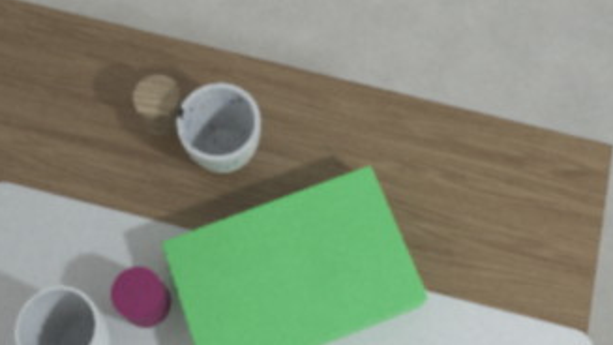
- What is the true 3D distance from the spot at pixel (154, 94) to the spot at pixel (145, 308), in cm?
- about 15.1 centimeters
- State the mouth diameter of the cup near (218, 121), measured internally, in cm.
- about 5.0 centimeters
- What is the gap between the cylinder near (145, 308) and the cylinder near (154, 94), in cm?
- about 10.6 centimeters
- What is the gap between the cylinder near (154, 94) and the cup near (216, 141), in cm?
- about 1.0 centimeters
